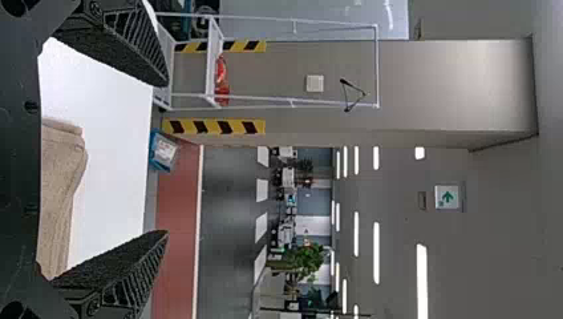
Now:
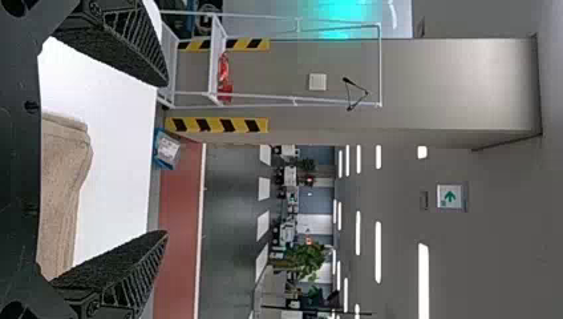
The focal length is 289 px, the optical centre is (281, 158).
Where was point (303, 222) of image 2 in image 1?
[301, 223]
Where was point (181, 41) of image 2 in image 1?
[178, 43]
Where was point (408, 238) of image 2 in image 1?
[407, 239]
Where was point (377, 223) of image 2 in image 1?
[376, 224]
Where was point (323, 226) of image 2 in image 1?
[321, 227]
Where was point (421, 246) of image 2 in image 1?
[419, 247]
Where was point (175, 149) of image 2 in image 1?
[173, 151]
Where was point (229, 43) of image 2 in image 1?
[226, 44]
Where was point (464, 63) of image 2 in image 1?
[460, 64]
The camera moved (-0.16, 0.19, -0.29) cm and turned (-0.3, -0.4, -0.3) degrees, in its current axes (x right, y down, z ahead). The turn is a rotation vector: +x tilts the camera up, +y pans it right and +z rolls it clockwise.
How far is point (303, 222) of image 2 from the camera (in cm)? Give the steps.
Match in image 1: (301, 223)
Lens distortion: small
Corrected for the turn = (301, 223) rotated by (0.3, 0.4, 0.3) degrees = (303, 222)
Shift in x = 303 - 303 = 0 px, too small to triangulate
Depth ≈ 1145.4 cm
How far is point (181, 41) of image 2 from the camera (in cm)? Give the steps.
Match in image 1: (178, 43)
Lens distortion: small
Corrected for the turn = (178, 43) rotated by (0.3, 0.4, 0.3) degrees = (181, 41)
Shift in x = 181 - 181 = 0 px, too small to triangulate
Depth ≈ 222.2 cm
